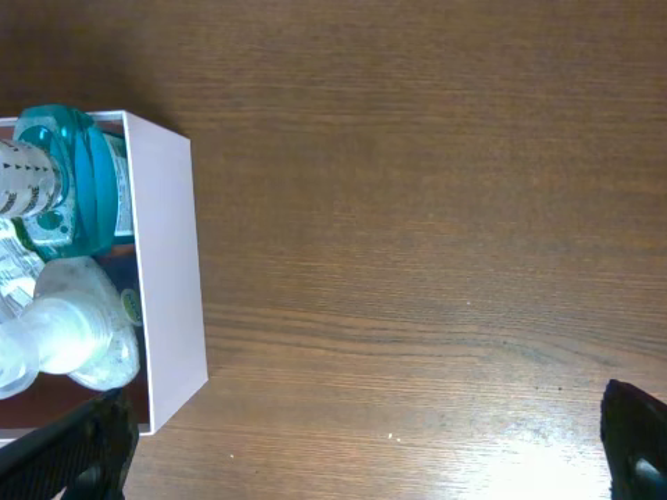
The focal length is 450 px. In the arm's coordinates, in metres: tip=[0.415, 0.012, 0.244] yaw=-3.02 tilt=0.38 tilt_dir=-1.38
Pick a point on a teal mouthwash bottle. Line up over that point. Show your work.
Teal mouthwash bottle: pixel (45, 178)
Going straight down, the gripper lands at: (362, 278)
Error right in the image ≈ -0.139 m
Error up in the image ≈ 0.060 m
Image right, in the arm's axes = (cos(yaw), sin(yaw)) = (cos(-3.02), sin(-3.02)) = (-0.993, -0.121)
Image up, in the arm's axes = (-sin(yaw), cos(yaw)) = (0.121, -0.993)
Move = error right × image right + error up × image up = -0.139 × (-0.993, -0.121) + 0.060 × (0.121, -0.993) = (0.145, -0.043) m
Target = tip + move = (0.415, 0.012) + (0.145, -0.043) = (0.560, -0.031) m
Distance to move = √(0.145² + (-0.043)²) = 0.151 m
Already lined up (within 0.02 m)? 0.151 ≥ 0.02, so no
